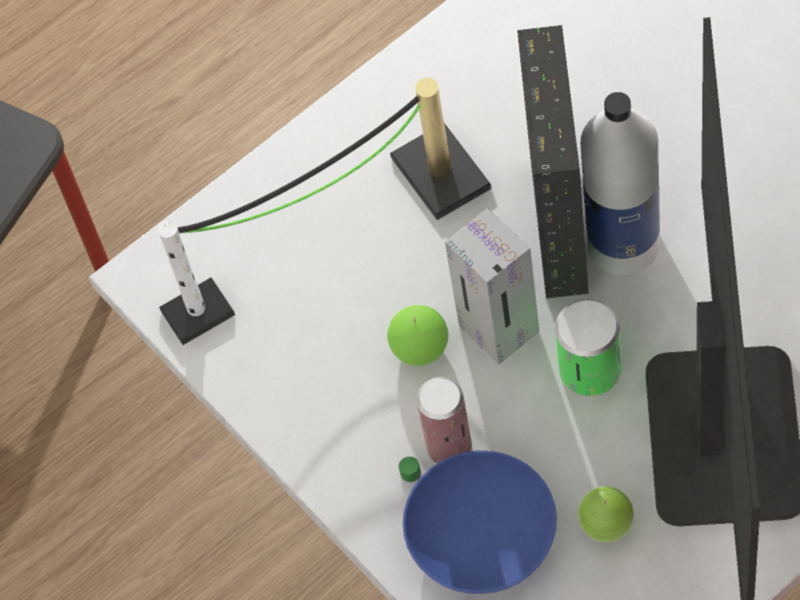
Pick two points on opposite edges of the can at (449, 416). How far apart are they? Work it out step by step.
Real size ~ 5.2 cm
Opposite edges: (421, 423), (466, 413)
Size in the image = sqrt((466 - 421)**2 + (423 - 413)**2) = 46 px
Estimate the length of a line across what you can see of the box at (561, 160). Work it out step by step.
Real size ~ 5.2 cm
Opposite edges: (531, 164), (578, 159)
Size in the image = sqrt((578 - 531)**2 + (164 - 159)**2) = 47 px
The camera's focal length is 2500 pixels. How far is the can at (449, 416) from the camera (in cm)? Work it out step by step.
Depth = focal length * real size / size in the image = 2500 * 5.2 / 46 = 282.6 cm
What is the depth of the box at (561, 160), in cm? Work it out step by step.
Depth = focal length * real size / size in the image = 2500 * 5.2 / 47 = 276.6 cm
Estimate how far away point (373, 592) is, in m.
3.785
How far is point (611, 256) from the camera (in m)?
2.966
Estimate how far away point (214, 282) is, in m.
3.037
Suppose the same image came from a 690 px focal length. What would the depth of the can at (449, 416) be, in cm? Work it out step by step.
Depth = focal length * real size / size in the image = 690 * 5.2 / 46 = 78.0 cm
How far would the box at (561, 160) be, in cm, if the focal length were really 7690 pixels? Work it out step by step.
Depth = focal length * real size / size in the image = 7690 * 5.2 / 47 = 850.8 cm
